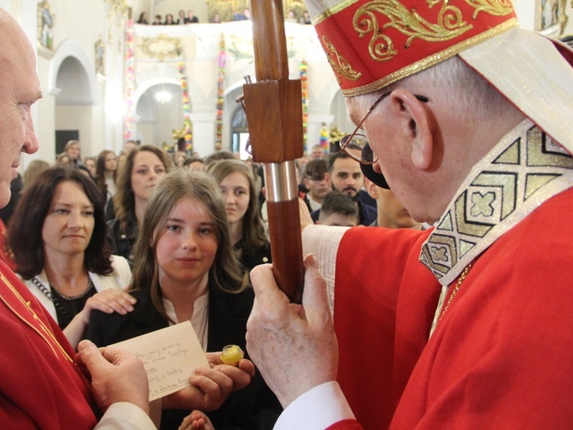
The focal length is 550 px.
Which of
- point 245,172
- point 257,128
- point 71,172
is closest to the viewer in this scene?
point 257,128

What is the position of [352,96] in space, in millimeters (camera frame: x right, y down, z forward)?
(140, -249, 1161)

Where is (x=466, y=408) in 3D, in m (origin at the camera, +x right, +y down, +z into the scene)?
(0.26, 0.28, 0.78)

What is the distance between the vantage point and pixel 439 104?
38.8 inches

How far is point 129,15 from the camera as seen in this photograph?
58.1ft

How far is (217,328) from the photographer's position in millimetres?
2073

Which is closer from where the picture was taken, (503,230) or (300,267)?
(503,230)

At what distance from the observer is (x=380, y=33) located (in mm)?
1069

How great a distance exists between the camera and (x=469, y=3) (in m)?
1.01

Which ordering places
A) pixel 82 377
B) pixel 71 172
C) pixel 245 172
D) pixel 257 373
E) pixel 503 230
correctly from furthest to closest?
pixel 245 172, pixel 71 172, pixel 257 373, pixel 82 377, pixel 503 230

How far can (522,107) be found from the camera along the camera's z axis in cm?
87

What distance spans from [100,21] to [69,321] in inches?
529

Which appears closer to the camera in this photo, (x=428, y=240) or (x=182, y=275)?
(x=428, y=240)

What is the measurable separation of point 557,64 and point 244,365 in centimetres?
121

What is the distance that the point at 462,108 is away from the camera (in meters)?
0.96

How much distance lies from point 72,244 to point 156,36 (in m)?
17.1

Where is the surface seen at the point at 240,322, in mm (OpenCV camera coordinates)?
(-173, 407, 2094)

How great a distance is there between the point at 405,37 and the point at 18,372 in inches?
37.0

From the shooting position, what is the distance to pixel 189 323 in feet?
5.50

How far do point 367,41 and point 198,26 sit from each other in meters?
18.5

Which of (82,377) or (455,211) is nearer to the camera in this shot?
(455,211)

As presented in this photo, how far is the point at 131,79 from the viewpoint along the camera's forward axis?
17191 millimetres

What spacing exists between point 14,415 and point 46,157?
1038cm
